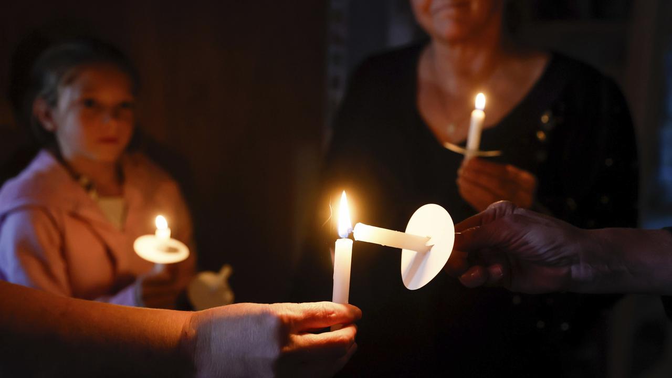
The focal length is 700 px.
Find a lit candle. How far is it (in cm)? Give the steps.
Location: (343, 255)
Opposite edges: (341, 302), (344, 190)
Size in the image = √((344 − 341)² + (302 − 190)²) = 112 px
True size ≈ 11.3 cm
Distance = focal length × true size ÷ size in the image = 700 × 11.3 ÷ 112 = 70.6 cm
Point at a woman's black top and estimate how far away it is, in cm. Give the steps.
Location: (422, 174)
Opposite edges: (371, 376), (576, 61)
Size in the image = √((576 − 371)² + (376 − 61)²) = 376 px
True size ≈ 57.7 cm
Distance = focal length × true size ÷ size in the image = 700 × 57.7 ÷ 376 = 107.4 cm
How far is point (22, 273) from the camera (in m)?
0.984
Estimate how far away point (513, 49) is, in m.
1.167
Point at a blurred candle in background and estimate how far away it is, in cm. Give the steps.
Location: (475, 126)
Opposite edges: (469, 157), (482, 93)
Size in the image = √((482 − 469)² + (157 − 93)²) = 65 px
True size ≈ 8.6 cm
Distance = focal length × true size ÷ size in the image = 700 × 8.6 ÷ 65 = 92.6 cm
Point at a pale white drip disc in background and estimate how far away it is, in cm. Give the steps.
Location: (438, 251)
Opposite edges: (414, 289), (439, 206)
Size in the image = √((439 − 414)² + (289 − 206)²) = 87 px
True size ≈ 9.1 cm
Distance = focal length × true size ÷ size in the image = 700 × 9.1 ÷ 87 = 73.2 cm
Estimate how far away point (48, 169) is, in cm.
107.2
